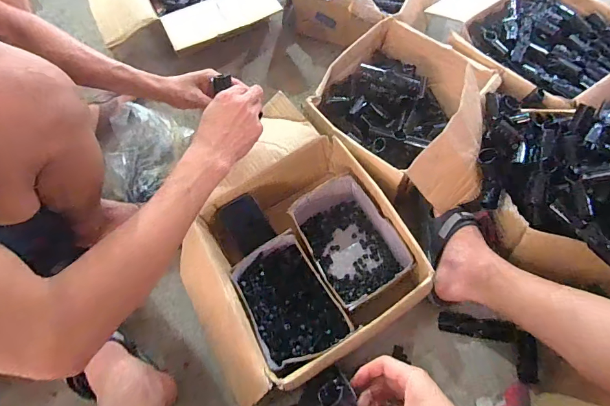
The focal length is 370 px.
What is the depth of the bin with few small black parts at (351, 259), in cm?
68.3
